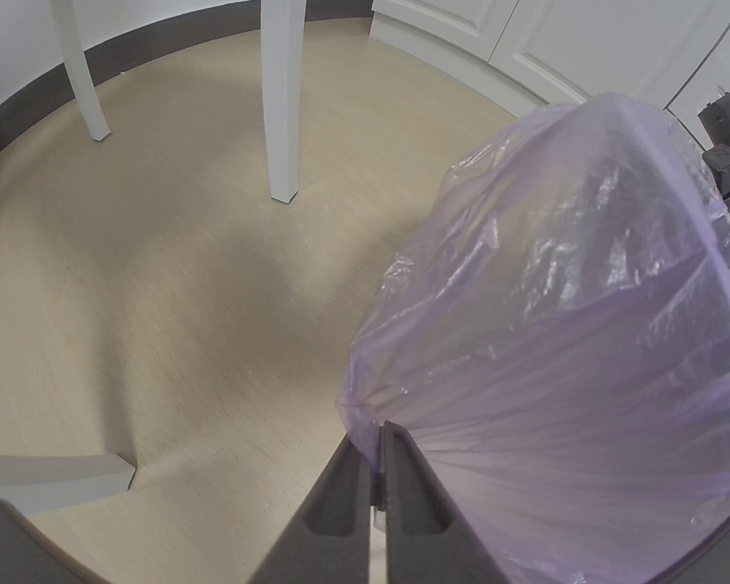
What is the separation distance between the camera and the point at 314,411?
0.737 ft

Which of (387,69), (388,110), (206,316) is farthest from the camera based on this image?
(387,69)

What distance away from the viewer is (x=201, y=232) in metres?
0.273

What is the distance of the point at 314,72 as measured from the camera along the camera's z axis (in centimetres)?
48.2

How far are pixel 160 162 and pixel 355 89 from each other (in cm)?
38.7

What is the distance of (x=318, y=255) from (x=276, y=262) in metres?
0.045

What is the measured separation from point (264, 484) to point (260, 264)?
0.203 metres

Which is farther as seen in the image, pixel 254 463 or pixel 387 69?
pixel 387 69

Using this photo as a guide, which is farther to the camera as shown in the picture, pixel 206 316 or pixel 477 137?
pixel 477 137

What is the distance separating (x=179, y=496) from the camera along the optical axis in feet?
0.555

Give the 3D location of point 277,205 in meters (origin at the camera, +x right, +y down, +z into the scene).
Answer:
(-0.103, -0.101, 0.308)

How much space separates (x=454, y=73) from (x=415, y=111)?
0.318m

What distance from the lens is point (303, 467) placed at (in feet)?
0.666

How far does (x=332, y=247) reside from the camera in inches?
11.73

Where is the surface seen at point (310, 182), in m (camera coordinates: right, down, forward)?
(-0.070, -0.139, 0.334)

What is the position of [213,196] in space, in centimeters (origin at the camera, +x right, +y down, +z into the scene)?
(-18.3, -11.4, 29.7)

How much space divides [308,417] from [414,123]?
495 millimetres

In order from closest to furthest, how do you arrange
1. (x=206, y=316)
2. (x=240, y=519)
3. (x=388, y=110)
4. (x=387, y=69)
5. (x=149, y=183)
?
(x=240, y=519) < (x=206, y=316) < (x=149, y=183) < (x=388, y=110) < (x=387, y=69)

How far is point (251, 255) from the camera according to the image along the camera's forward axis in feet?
0.899

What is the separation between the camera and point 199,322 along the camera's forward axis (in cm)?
23.5

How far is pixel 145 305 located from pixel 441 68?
0.867 metres

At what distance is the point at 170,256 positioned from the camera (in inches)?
9.99

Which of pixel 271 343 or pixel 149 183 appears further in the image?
pixel 149 183
